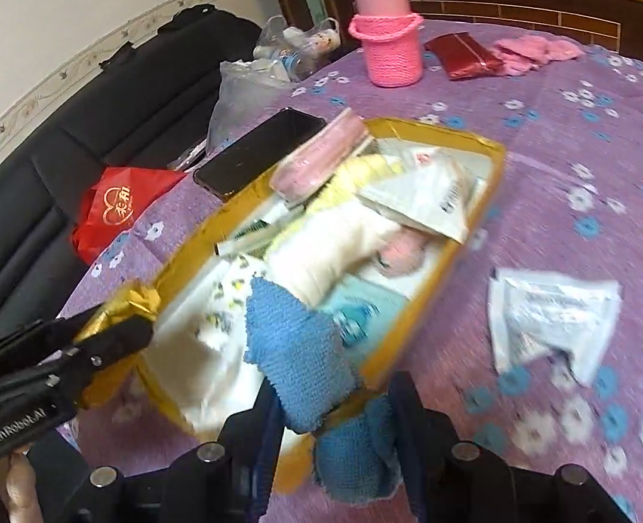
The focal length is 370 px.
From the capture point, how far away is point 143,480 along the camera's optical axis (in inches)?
2.70

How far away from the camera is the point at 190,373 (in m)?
0.247

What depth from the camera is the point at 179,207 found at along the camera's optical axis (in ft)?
1.277

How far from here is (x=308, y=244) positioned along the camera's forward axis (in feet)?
0.726

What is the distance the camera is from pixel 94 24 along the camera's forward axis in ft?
3.188

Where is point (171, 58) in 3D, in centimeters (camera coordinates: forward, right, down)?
(109.9, -54.2, -73.3)

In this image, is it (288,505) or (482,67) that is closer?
(288,505)

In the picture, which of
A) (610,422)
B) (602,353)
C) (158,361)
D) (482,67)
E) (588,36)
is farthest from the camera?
(588,36)

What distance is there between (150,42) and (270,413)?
147.5cm

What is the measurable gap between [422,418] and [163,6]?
1.689 metres

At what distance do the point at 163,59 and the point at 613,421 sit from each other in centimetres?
144.0

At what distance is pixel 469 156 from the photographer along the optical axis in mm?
282

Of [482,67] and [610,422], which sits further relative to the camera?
[482,67]

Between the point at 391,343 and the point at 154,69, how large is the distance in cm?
130.3

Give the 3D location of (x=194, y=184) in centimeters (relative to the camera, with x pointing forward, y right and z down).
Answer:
(41.1, -15.0, -9.2)

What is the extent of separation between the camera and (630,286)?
0.193m

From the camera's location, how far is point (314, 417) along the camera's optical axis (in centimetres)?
9.9

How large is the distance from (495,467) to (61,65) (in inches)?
59.77

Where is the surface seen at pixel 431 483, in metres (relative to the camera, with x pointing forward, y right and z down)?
(0.064, 0.023, 0.046)

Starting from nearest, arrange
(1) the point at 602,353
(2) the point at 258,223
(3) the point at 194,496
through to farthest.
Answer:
(3) the point at 194,496 → (1) the point at 602,353 → (2) the point at 258,223

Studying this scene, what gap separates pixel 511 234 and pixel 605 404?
142 mm

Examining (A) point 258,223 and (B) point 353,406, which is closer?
(B) point 353,406

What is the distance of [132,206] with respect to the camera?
0.889 metres
